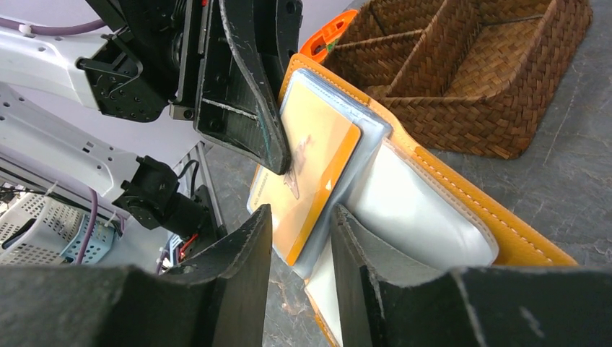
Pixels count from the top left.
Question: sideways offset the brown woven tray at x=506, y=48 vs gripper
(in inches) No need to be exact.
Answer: 9 to the right

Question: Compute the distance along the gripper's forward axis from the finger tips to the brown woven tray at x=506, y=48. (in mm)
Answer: 246

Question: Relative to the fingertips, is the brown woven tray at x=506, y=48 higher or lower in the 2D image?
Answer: higher

